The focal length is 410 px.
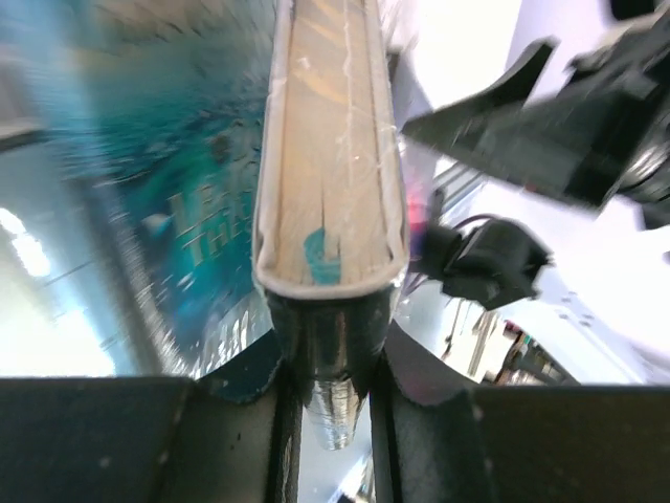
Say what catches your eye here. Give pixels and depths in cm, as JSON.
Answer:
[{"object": "teal book", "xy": [169, 211], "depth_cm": 16.3}, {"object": "dark blue book", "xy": [330, 156], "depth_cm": 6.0}]

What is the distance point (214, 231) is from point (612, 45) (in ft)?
0.82

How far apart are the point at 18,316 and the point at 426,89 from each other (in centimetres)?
38.2

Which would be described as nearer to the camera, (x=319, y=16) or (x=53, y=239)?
(x=319, y=16)

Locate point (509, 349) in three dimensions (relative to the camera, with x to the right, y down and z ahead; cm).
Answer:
(57.9, 33.1, 140.7)

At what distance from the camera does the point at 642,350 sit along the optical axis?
2.220 ft

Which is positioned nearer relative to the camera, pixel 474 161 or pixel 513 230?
pixel 474 161

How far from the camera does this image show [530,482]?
29 millimetres

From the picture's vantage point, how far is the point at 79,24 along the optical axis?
11.5cm

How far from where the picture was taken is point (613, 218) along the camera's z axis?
62.6 centimetres

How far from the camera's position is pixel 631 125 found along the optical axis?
19.0cm

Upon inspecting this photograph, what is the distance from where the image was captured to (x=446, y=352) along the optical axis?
3.223 feet

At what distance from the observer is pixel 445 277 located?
17.14 inches

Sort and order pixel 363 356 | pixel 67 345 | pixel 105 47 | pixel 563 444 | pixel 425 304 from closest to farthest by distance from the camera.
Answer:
pixel 563 444
pixel 363 356
pixel 105 47
pixel 67 345
pixel 425 304

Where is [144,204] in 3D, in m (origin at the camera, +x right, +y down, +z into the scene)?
(-0.073, -0.018, 0.152)

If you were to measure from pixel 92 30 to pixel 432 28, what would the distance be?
1.108 ft

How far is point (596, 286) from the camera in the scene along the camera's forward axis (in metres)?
0.68

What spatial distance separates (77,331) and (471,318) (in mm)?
1038
